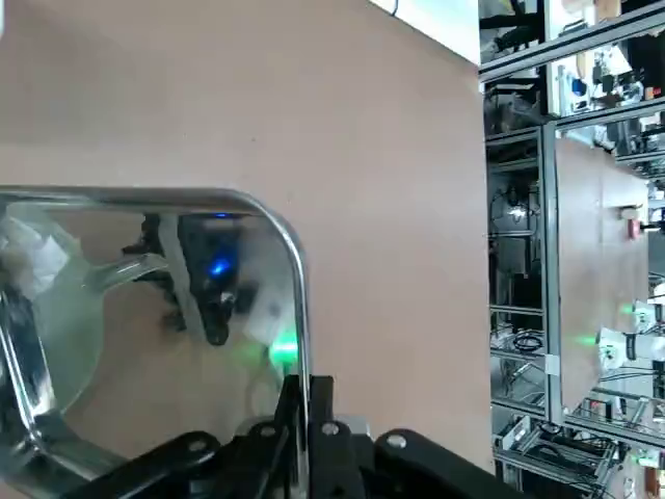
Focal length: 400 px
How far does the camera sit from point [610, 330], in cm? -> 199.6 centimeters.
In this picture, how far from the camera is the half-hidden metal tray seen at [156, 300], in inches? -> 7.6 inches.
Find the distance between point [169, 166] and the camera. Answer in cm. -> 48.2 centimeters.
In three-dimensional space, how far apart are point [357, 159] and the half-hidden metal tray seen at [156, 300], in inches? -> 23.0 inches.
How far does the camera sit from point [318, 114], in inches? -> 26.0 inches.
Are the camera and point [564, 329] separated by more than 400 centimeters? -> No.
